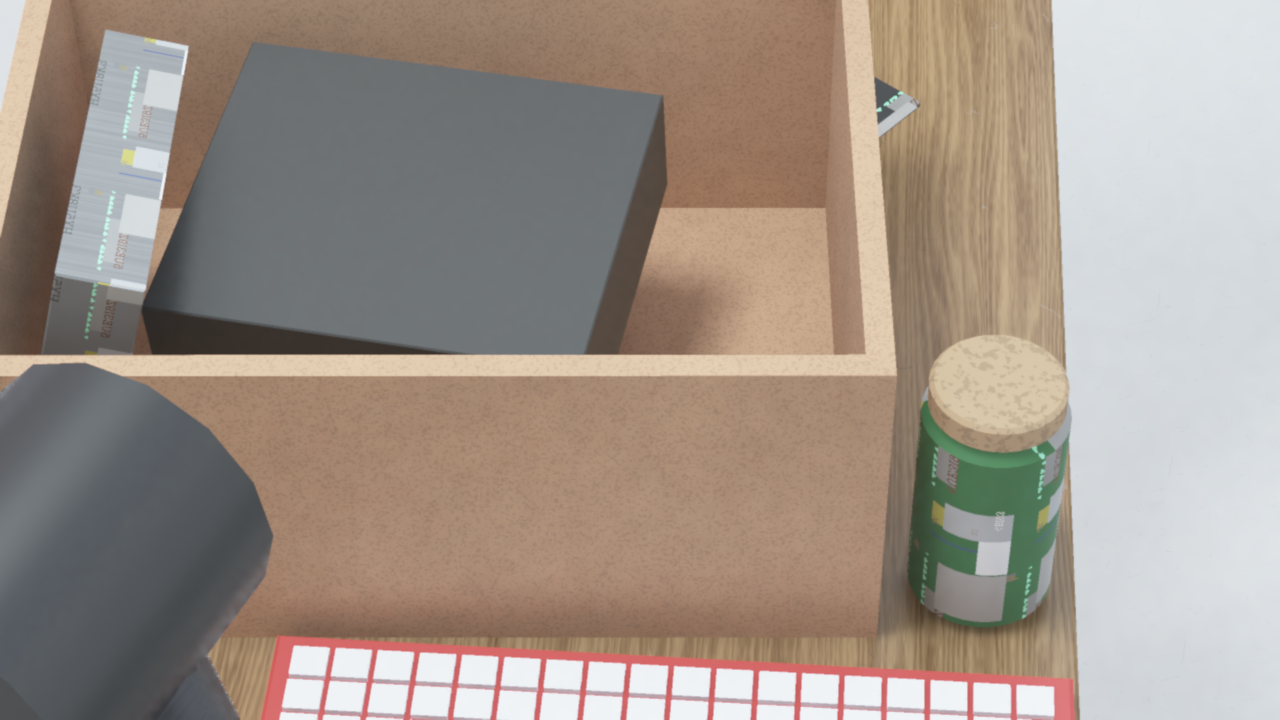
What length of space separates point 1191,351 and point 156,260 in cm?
137.6

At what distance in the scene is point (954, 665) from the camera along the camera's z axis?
1.420 m

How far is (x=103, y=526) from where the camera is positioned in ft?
2.934

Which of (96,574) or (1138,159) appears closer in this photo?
(96,574)

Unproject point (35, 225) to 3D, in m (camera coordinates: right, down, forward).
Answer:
(-0.280, -0.062, 1.452)

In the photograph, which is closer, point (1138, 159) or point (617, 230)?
point (617, 230)

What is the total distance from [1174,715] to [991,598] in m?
1.114

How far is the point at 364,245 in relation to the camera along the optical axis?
1.421 m

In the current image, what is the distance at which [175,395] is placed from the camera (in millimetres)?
1321

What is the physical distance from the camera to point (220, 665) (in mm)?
1421

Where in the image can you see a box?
(411, 214)

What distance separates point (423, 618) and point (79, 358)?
20.8cm

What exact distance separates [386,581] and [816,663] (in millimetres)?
198

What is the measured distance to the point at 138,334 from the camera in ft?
5.146

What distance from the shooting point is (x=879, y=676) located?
1.398 m

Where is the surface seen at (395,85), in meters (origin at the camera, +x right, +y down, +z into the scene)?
(-0.116, -0.130, 1.486)

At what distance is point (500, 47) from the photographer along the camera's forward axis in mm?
1557
